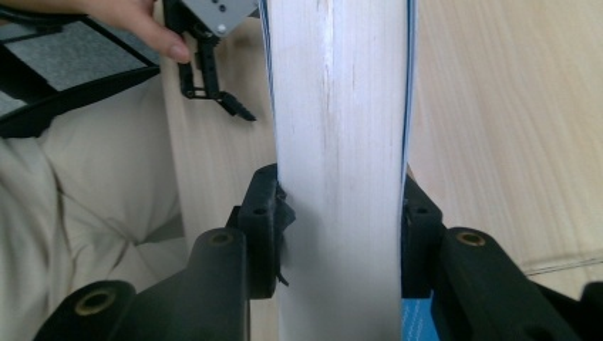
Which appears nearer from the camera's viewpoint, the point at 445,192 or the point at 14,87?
the point at 445,192

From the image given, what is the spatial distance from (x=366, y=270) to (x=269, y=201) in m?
0.03

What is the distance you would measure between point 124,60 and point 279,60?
1250mm

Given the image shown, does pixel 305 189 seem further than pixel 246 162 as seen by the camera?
No

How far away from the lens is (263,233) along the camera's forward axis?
0.07m

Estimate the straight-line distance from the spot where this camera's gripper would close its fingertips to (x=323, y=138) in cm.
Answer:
3.7

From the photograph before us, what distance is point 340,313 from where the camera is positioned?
0.09 metres

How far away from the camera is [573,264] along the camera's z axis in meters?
0.29

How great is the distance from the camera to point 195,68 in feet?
0.99

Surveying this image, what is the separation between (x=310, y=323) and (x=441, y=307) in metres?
0.04

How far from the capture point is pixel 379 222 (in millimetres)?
80

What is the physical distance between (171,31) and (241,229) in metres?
0.23

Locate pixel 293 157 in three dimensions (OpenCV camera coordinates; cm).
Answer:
(-0.2, -0.3, 8.2)

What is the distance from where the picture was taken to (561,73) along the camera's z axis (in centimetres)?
31.6

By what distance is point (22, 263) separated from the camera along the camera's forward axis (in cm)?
32.1

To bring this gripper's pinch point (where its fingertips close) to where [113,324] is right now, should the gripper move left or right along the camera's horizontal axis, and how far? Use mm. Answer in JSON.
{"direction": "left", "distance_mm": 39}

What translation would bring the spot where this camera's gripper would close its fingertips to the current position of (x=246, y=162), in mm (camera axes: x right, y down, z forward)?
(-65, -14, 207)

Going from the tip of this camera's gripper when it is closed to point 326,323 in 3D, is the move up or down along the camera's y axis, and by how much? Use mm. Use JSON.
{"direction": "down", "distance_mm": 37}

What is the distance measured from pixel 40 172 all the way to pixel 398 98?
17.36 inches

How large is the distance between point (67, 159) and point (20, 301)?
0.16 metres

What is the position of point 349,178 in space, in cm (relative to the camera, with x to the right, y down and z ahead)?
(1.2, 0.2, 7.9)

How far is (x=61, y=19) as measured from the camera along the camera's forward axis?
289 mm

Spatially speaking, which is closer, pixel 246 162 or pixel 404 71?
pixel 404 71

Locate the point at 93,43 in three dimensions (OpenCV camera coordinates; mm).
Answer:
(-753, -459, 1110)

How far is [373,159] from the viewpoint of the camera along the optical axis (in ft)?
0.25

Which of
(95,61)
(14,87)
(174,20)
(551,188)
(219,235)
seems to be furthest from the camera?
(95,61)

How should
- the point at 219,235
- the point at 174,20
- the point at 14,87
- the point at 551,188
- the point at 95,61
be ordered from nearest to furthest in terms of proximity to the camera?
the point at 219,235 < the point at 174,20 < the point at 551,188 < the point at 14,87 < the point at 95,61
